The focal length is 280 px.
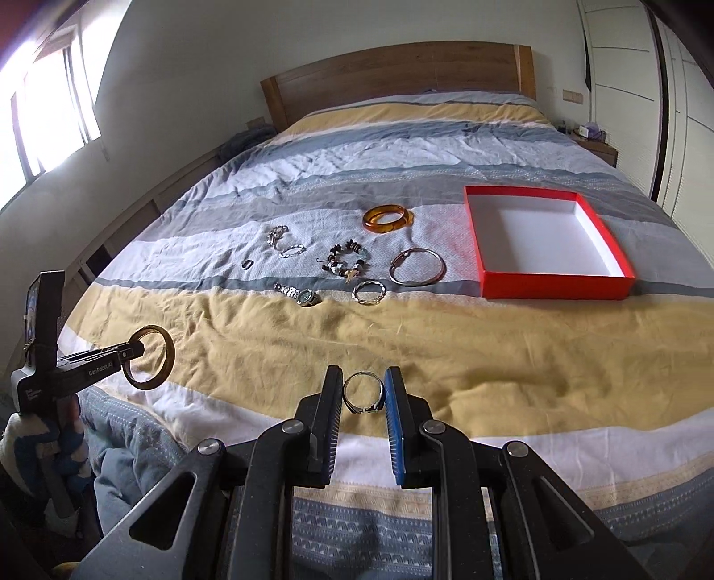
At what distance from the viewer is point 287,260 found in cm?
40.2

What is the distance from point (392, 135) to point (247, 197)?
588 mm

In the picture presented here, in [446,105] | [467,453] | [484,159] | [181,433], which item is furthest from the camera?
[446,105]

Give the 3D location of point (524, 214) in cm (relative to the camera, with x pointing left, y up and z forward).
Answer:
(-25.7, 14.3, 36.9)

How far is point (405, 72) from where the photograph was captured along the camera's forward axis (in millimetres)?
1263

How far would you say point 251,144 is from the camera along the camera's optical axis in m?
1.64

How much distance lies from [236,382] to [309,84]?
1982mm

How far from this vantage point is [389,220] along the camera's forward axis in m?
0.44

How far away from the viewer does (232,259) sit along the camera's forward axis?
1.470 ft

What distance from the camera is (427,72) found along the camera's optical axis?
1.23 m

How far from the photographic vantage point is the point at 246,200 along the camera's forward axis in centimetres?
68.9

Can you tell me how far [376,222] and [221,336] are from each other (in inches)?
11.71

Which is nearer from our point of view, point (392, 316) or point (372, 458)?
point (372, 458)

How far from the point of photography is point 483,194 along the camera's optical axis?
38.0cm

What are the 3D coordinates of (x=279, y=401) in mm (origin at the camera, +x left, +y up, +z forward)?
(79, -91, 238)

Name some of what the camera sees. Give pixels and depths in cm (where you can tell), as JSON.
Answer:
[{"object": "twisted silver hoop", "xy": [368, 292]}, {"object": "beaded bracelet", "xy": [346, 261]}, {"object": "wristwatch", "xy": [306, 296], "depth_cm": 34.0}, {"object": "small silver ring", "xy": [364, 395]}, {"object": "red box", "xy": [558, 285], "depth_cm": 23.7}, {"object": "thin silver bangle", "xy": [417, 267]}]

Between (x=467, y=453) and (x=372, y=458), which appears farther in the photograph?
(x=372, y=458)

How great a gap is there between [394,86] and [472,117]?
65.5 cm
